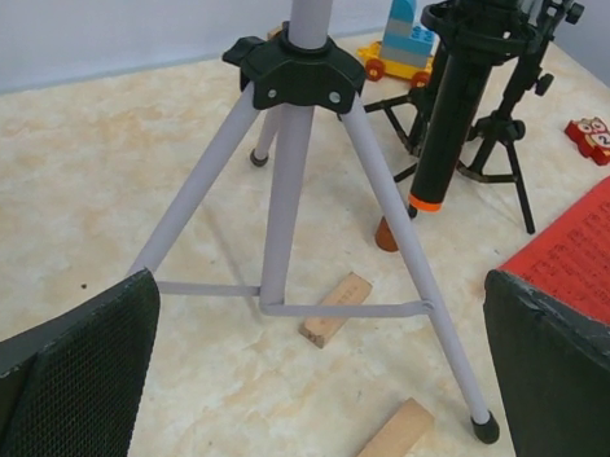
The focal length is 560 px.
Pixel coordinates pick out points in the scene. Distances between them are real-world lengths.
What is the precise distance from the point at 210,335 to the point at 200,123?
27.4 centimetres

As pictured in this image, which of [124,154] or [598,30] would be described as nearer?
[124,154]

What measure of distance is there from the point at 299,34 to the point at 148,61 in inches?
20.38

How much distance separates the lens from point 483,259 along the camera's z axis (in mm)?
564

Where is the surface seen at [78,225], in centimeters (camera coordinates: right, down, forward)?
(-21.3, -0.3, 53.1)

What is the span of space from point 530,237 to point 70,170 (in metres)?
0.486

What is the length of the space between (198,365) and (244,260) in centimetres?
11.2

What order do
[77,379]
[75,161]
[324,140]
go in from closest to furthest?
[77,379]
[75,161]
[324,140]

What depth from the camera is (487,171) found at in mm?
652

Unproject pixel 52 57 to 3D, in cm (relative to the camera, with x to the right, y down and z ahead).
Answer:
(-30.1, -20.4, 66.7)

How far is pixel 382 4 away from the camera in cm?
83.6

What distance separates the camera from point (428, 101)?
0.576 m

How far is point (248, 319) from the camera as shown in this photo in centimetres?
49.0

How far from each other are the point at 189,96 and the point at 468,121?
350mm

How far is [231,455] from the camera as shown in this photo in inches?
16.37

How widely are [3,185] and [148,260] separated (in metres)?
0.315

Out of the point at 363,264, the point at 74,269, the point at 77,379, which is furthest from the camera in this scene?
the point at 363,264

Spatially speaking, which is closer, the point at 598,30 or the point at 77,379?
the point at 77,379

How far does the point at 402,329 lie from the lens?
0.500 m

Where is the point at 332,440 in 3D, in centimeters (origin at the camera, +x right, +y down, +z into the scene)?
(2.1, 16.2, 43.1)

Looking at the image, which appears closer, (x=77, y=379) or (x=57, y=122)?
(x=77, y=379)

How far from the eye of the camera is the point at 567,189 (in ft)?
2.129

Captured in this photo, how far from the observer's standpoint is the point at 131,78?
68.1 cm
